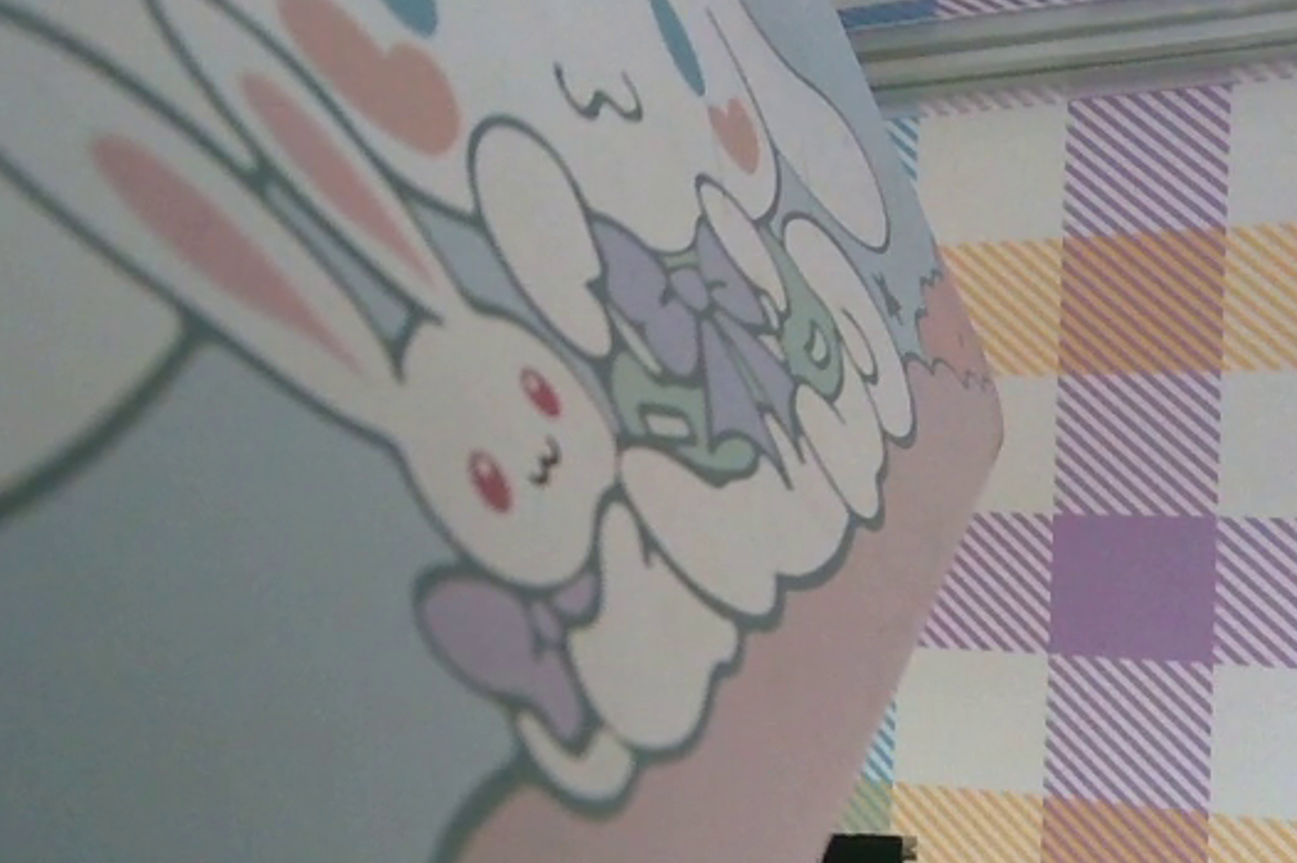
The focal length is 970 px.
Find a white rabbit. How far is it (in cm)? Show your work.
Pixel: (499, 437)
Opposite edges: (90, 52), (696, 724)
Size in the image = sqrt((696 - 90)^2 + (724 - 52)^2) = 905 px
Actual size ≈ 5.3 cm
Depth = focal length * actual size / size in the image = 970 * 5.3 / 905 = 5.7 cm
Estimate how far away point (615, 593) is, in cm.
6.4
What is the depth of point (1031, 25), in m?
0.59
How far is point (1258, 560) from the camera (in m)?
0.57
